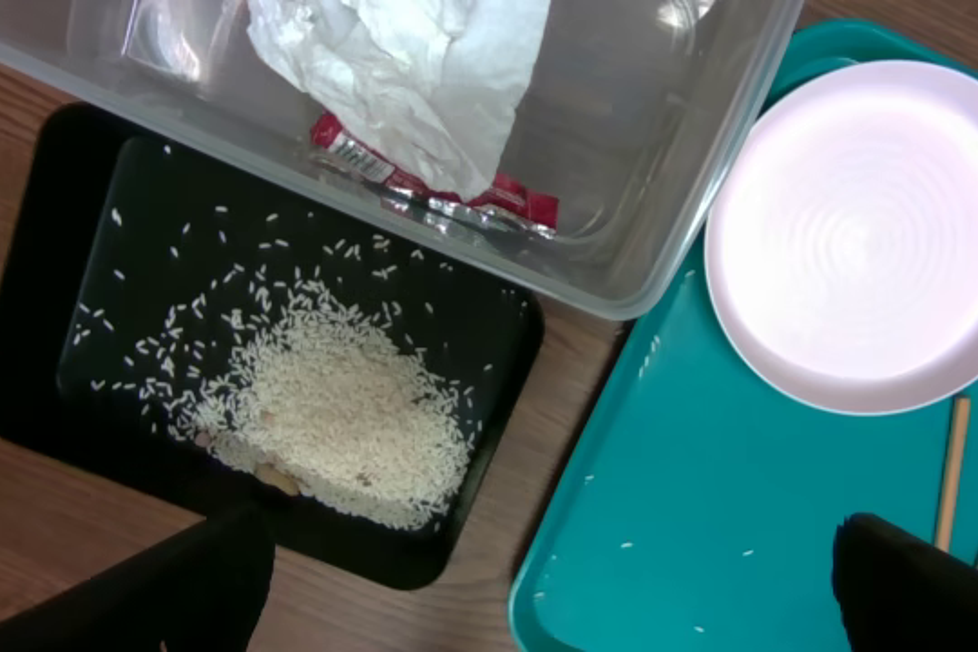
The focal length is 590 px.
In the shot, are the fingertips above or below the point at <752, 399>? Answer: In the shot, the fingertips are below the point at <752, 399>.
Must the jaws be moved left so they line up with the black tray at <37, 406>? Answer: Yep.
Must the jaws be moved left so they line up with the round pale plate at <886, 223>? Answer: Nope.
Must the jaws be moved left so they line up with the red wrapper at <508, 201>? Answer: Yep.
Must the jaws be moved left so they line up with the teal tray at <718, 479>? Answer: Nope.
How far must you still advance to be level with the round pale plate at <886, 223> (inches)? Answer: To be level with the round pale plate at <886, 223>, the gripper must still advance 9.7in.
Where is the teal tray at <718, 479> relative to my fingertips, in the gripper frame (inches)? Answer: The TCP reaches the teal tray at <718, 479> after a tool-frame translation of 3.9in right, 6.5in down and 8.2in forward.
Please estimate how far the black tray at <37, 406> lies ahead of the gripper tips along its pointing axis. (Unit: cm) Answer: The approach-axis offset between the TCP and the black tray at <37, 406> is 21.3cm.
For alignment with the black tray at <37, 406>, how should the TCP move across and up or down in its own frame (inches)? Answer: The sideways and vertical offset from the gripper's axis to the black tray at <37, 406> is 11.9in left and 4.7in down.
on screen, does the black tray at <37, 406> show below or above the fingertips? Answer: The black tray at <37, 406> appears above the fingertips in the 2D image.
